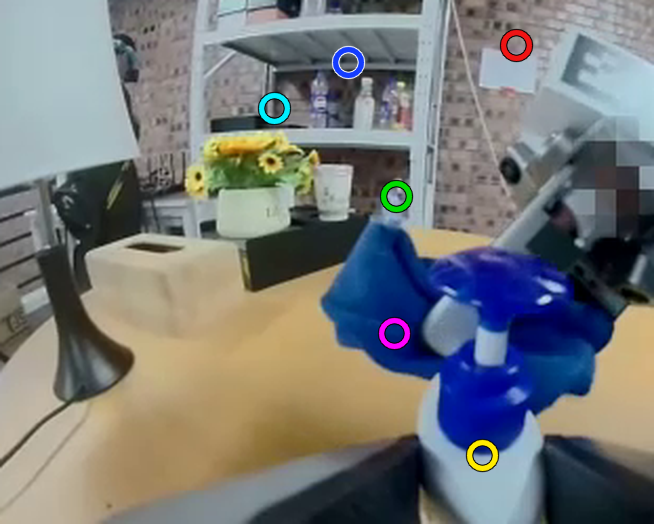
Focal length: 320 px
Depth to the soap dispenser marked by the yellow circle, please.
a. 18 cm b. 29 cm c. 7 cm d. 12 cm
c
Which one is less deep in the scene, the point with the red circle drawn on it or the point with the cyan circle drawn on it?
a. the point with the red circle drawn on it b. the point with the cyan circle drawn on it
a
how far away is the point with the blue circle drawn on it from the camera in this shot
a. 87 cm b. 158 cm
b
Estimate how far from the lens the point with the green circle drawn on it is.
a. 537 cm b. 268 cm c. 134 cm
c
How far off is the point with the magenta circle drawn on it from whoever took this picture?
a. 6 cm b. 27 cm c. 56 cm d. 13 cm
d
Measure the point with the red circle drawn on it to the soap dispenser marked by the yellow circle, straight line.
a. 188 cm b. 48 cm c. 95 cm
a
